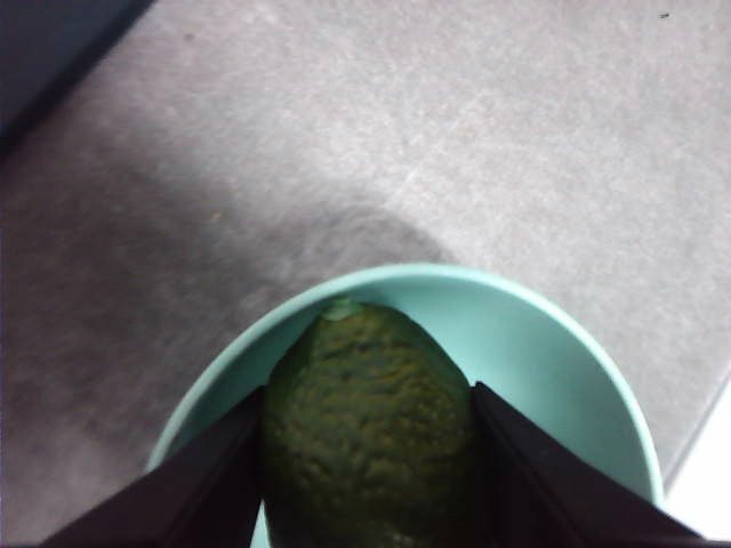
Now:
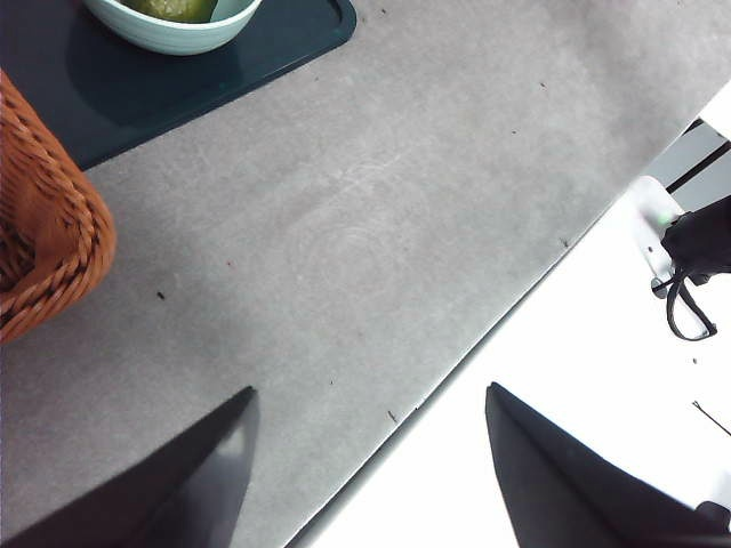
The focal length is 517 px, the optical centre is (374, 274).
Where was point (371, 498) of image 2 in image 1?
out of view
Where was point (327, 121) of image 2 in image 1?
[234, 146]
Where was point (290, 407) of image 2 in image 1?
out of view
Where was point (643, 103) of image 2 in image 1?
out of view
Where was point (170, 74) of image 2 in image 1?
out of view
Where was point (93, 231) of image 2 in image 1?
out of view
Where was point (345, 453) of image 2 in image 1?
out of view
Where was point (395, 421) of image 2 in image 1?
out of view
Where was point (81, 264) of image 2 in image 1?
out of view
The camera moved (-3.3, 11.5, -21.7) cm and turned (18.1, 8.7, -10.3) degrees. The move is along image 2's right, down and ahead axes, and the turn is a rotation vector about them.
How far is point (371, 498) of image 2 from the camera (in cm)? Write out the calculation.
In image 1: out of view, so can't triangulate
Depth ~ 31.3 cm
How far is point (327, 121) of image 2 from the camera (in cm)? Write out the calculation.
In image 1: (234, 146)
Lens distortion: small
Corrected for the turn = (234, 146) rotated by (-18.1, -8.7, 10.3) degrees = (163, 279)
Parallax in x = 163 - 327 = -164 px
Pixels from centre = 163 - 374 = -211 px
Depth = (focal length * move right - pixels from centre * move ahead) / parallax = (517 * (-3.3) - (-211) * (-21.7)) / (-164) = (-1706.1 - 4578.7) / (-164) = -6284.8 / (-164) = 38.3 cm
